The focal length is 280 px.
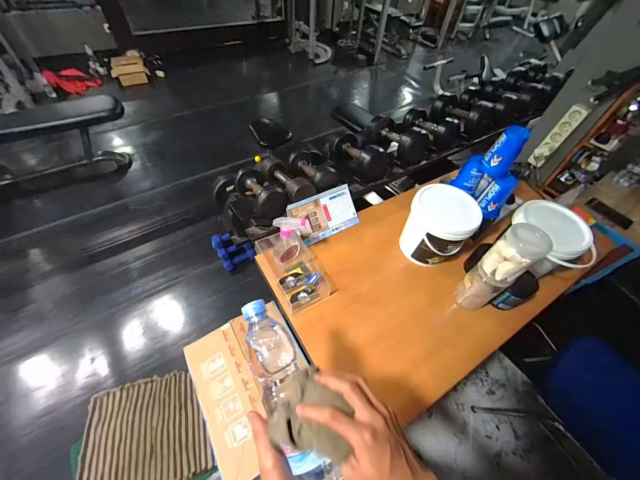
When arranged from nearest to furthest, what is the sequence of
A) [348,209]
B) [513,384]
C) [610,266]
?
1. [348,209]
2. [610,266]
3. [513,384]

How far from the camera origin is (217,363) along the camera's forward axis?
0.74 m

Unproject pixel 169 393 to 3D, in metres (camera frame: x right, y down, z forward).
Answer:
(-0.746, 0.759, 1.365)

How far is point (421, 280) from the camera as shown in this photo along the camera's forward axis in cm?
88.7

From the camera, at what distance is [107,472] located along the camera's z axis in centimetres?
116.9

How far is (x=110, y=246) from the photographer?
2.16m

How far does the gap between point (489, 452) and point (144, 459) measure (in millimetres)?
1607

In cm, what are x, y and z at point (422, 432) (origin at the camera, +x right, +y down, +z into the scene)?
(49.5, 92.7, 132.9)

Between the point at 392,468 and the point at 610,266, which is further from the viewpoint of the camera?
the point at 610,266

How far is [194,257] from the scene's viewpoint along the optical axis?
6.197 feet

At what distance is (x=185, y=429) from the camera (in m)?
1.27

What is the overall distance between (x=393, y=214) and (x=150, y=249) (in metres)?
1.67

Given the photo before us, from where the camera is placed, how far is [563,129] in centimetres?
118.4

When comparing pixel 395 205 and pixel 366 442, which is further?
pixel 395 205

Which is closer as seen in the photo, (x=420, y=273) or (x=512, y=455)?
(x=420, y=273)

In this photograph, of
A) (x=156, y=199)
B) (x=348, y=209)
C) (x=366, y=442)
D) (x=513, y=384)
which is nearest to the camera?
(x=366, y=442)

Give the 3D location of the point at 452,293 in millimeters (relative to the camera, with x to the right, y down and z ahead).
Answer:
(419, 170, 874)

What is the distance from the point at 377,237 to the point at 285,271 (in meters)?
0.34

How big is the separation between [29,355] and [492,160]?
233.4cm

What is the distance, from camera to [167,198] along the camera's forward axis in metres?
2.43

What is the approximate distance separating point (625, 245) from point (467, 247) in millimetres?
764

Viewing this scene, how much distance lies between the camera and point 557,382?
1.52 m

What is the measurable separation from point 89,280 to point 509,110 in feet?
9.60
